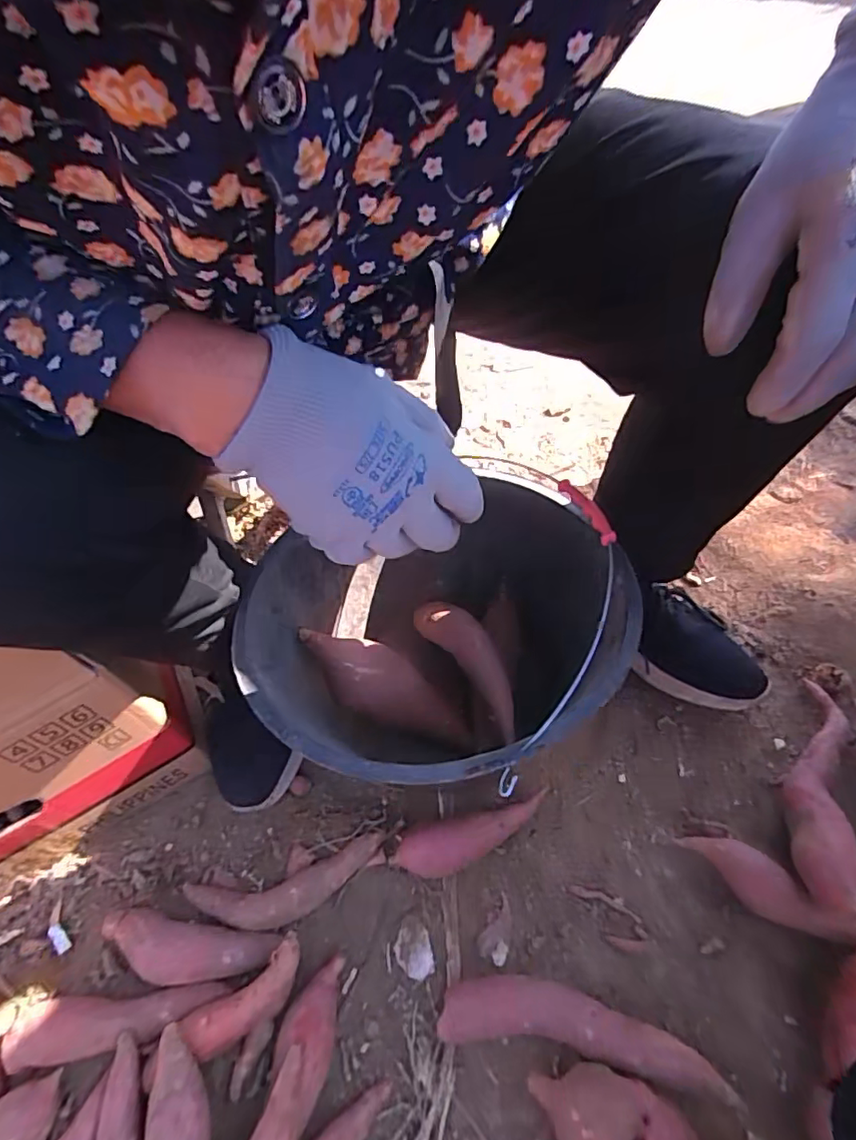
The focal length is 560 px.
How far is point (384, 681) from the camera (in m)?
0.495
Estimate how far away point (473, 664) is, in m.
0.509
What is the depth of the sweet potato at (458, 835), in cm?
47.1
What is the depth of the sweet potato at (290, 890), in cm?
46.1
